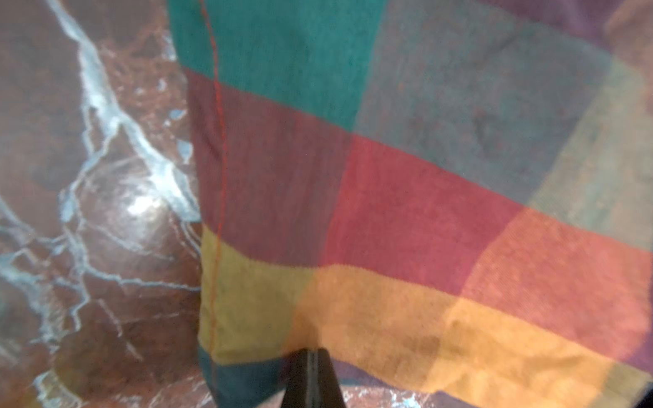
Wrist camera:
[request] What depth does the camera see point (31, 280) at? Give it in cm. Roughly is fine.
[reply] ~7 centimetres
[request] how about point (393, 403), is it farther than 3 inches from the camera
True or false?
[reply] true
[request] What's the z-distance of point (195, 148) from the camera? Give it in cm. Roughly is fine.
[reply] ~7 centimetres
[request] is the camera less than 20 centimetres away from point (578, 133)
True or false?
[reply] true
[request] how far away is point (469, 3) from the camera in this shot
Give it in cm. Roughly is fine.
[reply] ~7 centimetres
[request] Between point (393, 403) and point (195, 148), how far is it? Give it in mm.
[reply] ~125 millimetres
